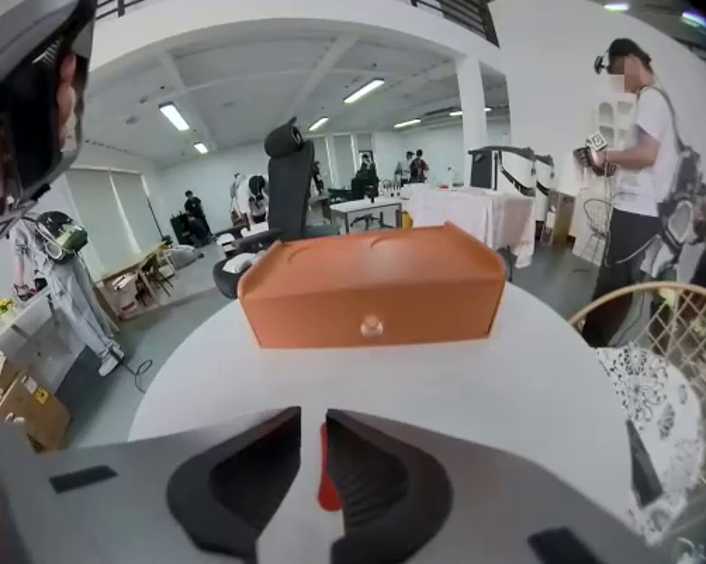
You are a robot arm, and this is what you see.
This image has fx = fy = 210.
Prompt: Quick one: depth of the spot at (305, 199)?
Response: Around 97 cm.

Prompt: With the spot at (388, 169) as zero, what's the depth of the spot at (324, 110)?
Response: Around -206 cm.

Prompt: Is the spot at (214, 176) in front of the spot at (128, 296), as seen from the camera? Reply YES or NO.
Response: NO.

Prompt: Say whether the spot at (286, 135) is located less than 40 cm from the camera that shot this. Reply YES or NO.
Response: NO.

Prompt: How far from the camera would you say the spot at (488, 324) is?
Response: Around 19 cm.

